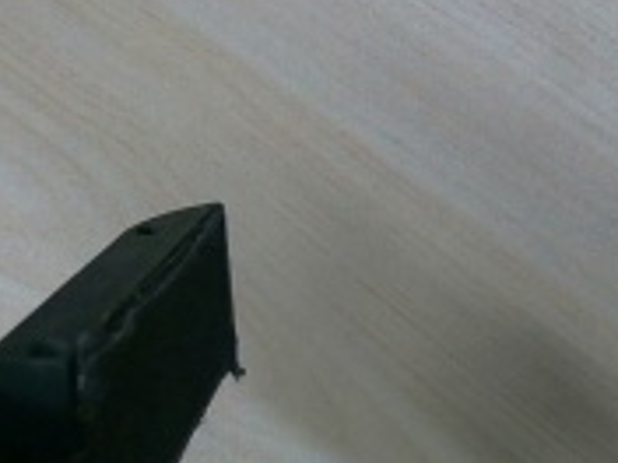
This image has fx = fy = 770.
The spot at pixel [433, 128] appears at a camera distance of 14.8 cm.
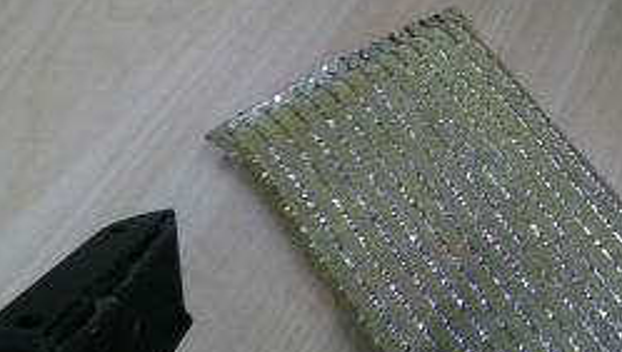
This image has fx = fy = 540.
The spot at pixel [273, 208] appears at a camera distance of 16.9 cm.
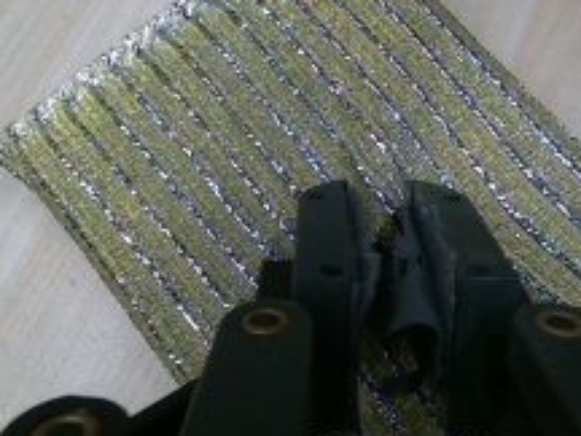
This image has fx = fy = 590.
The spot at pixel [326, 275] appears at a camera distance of 7.7 cm.
